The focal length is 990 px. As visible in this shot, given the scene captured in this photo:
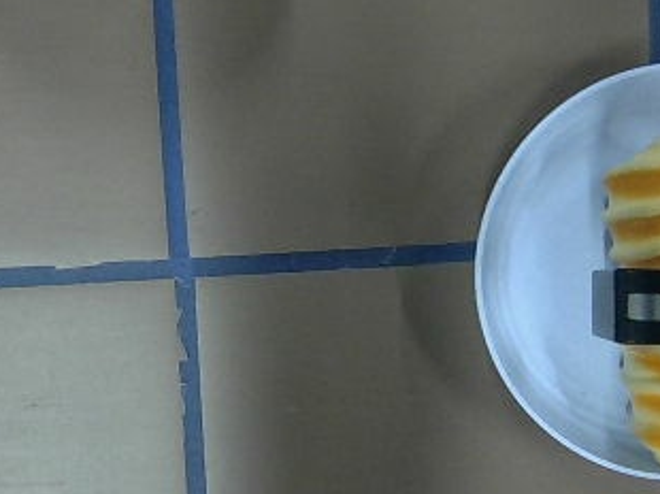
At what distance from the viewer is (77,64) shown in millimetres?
472

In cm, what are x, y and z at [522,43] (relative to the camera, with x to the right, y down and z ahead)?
(9.4, -10.0, 49.7)

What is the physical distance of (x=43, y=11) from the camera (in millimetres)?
468

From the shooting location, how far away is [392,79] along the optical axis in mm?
491

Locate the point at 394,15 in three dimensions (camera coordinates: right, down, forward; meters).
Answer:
(0.032, -0.114, 0.488)

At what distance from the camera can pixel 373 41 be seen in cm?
48.8

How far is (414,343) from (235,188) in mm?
119

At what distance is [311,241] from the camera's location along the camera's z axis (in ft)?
1.617

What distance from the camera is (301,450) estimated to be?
501mm

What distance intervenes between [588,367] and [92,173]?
266mm

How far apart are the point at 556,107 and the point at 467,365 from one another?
136 millimetres

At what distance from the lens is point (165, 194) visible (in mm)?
482

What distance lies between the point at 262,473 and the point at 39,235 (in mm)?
164

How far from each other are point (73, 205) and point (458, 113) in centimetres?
19.6

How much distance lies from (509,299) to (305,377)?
10.8 cm

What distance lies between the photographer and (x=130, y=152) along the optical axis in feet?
1.571

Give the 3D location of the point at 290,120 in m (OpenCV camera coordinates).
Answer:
(-0.020, -0.063, 0.487)

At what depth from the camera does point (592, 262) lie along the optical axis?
1.667 feet
